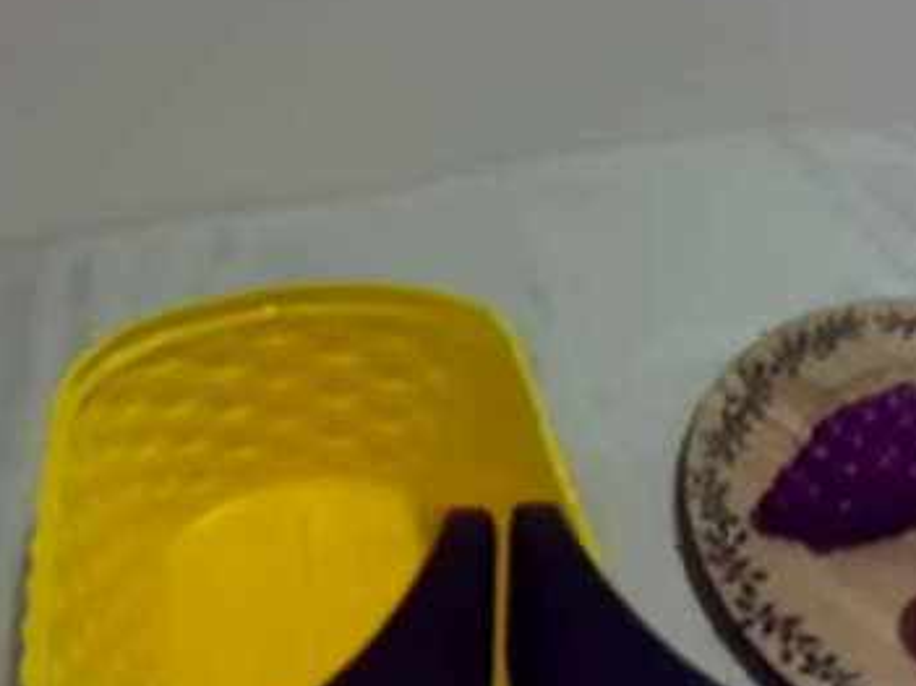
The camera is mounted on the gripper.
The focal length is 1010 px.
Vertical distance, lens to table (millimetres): 379
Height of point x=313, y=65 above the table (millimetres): 95
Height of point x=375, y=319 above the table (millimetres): 95
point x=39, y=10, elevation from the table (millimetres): 164
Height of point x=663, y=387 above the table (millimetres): 0
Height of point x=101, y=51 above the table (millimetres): 128
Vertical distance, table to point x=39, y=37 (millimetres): 145
